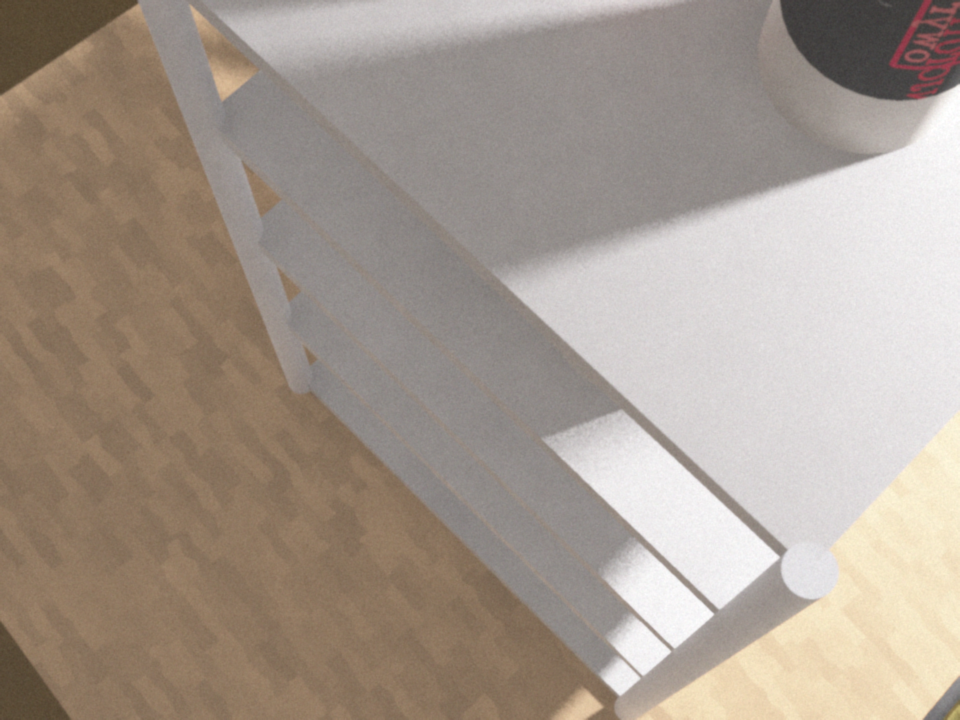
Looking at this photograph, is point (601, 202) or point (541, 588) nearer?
point (601, 202)

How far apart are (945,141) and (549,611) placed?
22.07 inches

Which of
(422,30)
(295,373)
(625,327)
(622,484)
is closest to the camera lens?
(625,327)

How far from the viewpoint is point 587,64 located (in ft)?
1.745

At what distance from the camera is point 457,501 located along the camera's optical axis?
40.58 inches

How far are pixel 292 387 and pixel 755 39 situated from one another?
0.593 metres

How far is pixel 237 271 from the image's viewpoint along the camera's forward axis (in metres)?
1.100

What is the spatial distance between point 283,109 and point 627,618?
384 millimetres

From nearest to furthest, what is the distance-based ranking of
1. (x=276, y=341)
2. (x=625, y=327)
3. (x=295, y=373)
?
1. (x=625, y=327)
2. (x=276, y=341)
3. (x=295, y=373)

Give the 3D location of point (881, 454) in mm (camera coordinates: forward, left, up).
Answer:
(486, -136, -32)

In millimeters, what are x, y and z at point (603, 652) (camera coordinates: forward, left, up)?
(998, -86, -204)

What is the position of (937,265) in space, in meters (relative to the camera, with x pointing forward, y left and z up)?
(0.508, -0.162, 0.034)

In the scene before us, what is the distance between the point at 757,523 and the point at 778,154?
137mm

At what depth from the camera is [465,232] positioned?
51.0 cm

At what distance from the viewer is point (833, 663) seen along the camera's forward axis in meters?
1.011

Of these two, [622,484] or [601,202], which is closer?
[601,202]

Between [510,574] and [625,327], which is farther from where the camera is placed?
[510,574]

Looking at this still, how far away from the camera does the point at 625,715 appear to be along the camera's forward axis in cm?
96.6

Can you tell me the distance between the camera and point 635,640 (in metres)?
0.867

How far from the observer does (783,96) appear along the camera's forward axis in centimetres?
51.7

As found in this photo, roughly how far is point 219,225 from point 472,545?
12.63 inches

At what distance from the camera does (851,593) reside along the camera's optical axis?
40.43 inches

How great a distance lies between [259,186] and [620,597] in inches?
20.48
